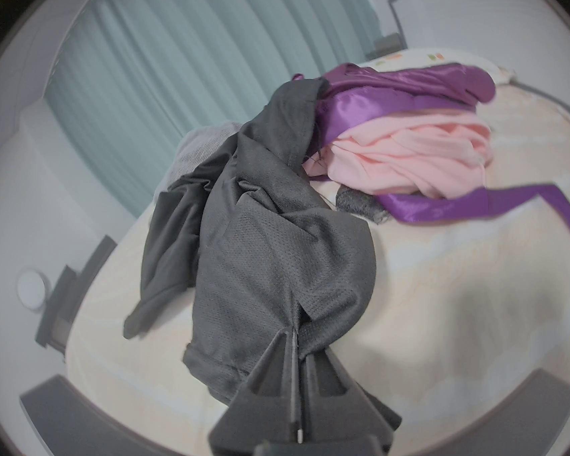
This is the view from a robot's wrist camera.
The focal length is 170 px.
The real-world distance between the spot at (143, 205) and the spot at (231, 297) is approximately 269.2 centimeters.
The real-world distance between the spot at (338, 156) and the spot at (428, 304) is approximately 13.8 centimeters.
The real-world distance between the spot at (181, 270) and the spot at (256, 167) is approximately 11.7 centimeters.
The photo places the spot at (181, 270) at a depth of 14.6 centimeters.
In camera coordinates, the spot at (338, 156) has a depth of 15.3 centimeters.
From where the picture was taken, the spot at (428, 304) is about 6.4 centimeters away.
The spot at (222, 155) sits 24.8 centimeters from the camera.
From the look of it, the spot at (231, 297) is 9.5 centimeters from the camera.
